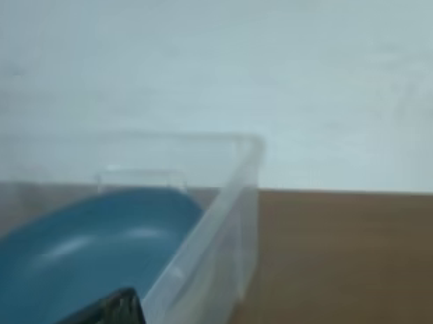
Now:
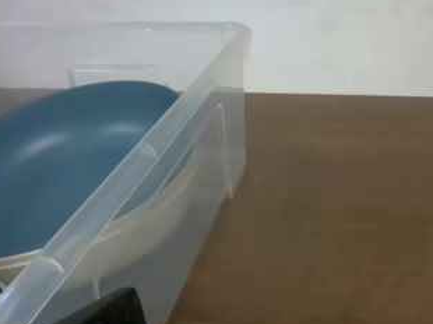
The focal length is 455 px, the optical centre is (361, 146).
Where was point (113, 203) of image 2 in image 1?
out of view
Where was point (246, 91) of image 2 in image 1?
[259, 192]
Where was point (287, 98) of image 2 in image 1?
[296, 195]
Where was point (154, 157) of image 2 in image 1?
[181, 278]
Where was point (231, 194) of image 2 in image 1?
[242, 298]
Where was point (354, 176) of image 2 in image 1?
[360, 278]
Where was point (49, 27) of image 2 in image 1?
[83, 137]
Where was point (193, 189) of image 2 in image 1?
[209, 298]
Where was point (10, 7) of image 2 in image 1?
[44, 111]
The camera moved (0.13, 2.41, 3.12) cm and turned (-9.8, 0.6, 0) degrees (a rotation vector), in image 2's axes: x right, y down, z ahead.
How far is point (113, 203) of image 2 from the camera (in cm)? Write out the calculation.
Same point in image 1: out of view, so can't triangulate
Estimated depth ≈ 19.0 cm
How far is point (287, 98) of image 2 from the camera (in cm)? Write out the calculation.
Same point in image 1: (296, 195)
Lens distortion: small
Corrected for the turn = (296, 195) rotated by (9.8, -0.6, 0) degrees = (291, 117)
Disparity in y = 117 - 98 = 19 px
Pixels from centre = 117 - 146 = -29 px
Depth = (focal length · move down - pixels from centre · move ahead) / disparity = (455 · 2.41 - (-29) · 3.12) / 19 = (1096.55 - (-90.48)) / 19 = 1187.03 / 19 = 62.5 cm
